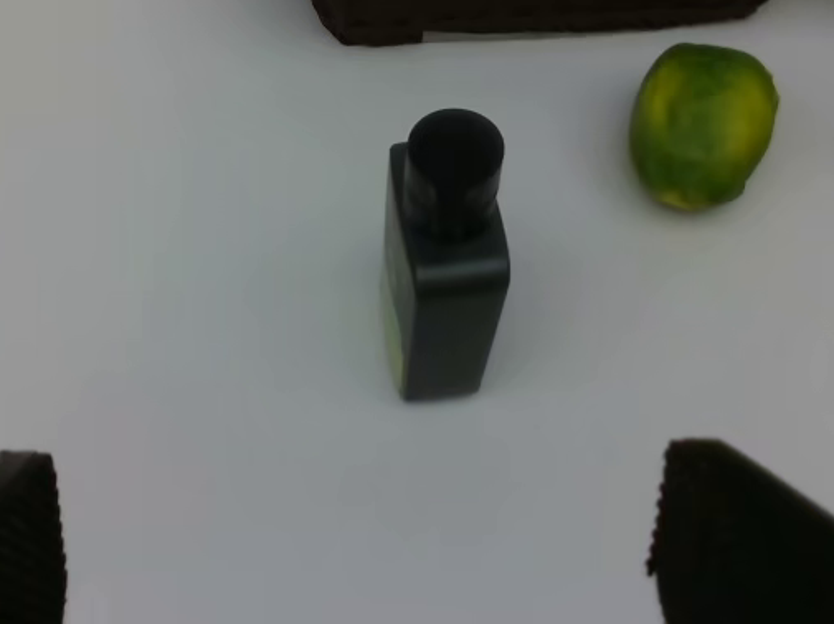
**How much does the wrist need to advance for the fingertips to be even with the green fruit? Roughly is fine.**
I'd say 13 inches.

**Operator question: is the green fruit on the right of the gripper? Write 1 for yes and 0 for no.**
1

